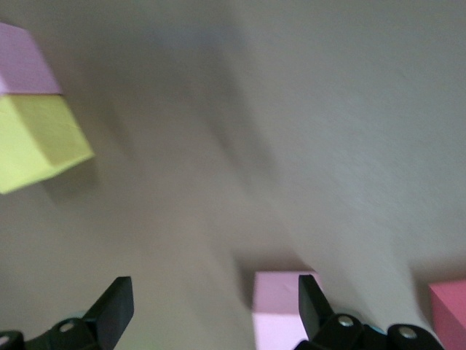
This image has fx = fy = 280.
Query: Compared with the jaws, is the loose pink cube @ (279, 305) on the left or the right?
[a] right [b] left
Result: a
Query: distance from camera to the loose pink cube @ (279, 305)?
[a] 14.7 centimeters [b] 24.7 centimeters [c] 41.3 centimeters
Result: b
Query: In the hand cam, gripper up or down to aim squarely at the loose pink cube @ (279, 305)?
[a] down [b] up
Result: a
